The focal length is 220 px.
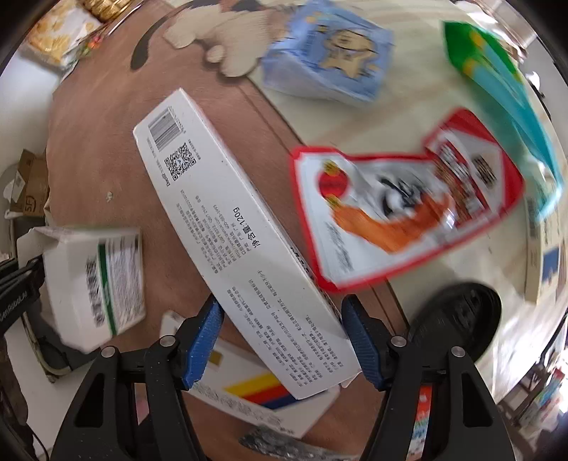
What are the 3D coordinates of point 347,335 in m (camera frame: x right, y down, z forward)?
(0.033, 0.047, 0.098)

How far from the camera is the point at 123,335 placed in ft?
0.530

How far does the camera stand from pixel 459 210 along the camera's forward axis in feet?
0.359

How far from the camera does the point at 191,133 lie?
0.098 m

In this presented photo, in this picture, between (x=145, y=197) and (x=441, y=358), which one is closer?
(x=441, y=358)

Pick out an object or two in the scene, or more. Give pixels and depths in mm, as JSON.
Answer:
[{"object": "red snack pouch", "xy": [401, 213], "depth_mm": 117}, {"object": "barcode", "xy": [165, 129], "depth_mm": 100}]

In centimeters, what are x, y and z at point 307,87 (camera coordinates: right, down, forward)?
(1.8, -10.0, 11.8)

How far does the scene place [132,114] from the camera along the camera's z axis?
0.150 meters

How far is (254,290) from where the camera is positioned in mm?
101

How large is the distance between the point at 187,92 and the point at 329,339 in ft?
0.668

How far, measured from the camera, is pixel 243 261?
0.333 feet

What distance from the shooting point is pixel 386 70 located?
0.383 ft

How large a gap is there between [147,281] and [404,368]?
0.579 feet

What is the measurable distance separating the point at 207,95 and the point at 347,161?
118 mm

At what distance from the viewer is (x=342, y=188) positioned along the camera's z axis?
0.118 metres

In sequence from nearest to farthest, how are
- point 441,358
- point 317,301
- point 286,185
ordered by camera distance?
1. point 441,358
2. point 317,301
3. point 286,185

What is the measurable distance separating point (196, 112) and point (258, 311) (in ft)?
0.356

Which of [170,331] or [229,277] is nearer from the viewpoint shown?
[229,277]
